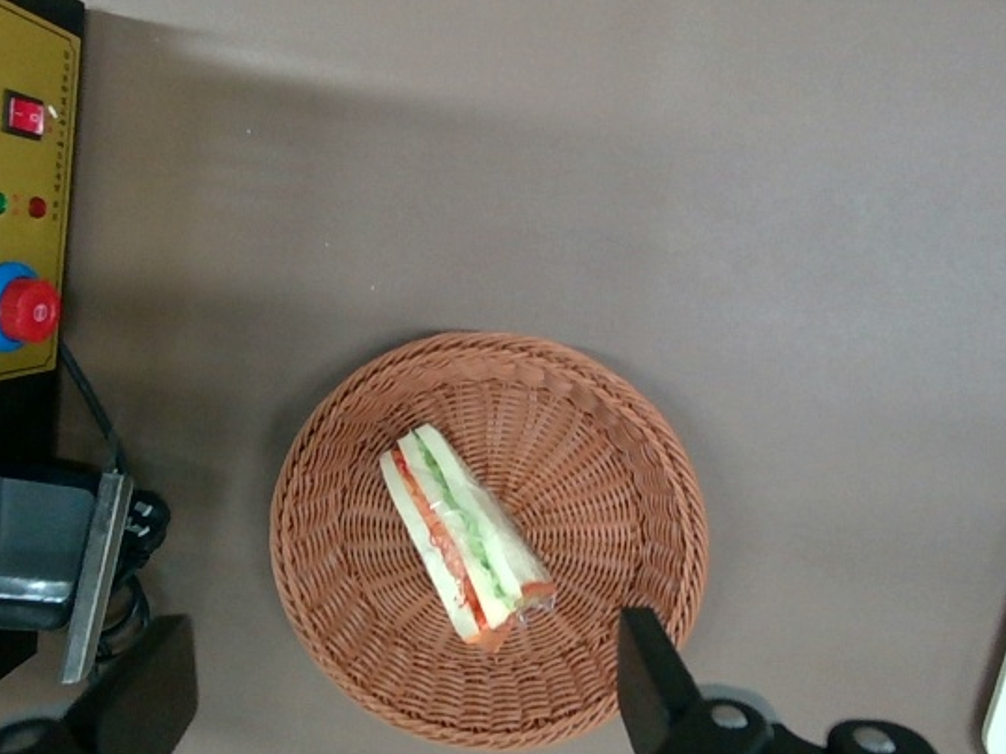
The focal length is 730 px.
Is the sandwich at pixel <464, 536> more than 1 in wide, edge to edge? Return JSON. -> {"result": true}
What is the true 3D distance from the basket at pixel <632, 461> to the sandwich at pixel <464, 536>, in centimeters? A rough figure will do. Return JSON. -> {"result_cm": 14}
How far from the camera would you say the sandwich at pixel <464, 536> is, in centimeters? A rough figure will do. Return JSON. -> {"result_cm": 44}
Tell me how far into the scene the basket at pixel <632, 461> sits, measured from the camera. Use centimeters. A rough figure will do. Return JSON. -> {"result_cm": 50}
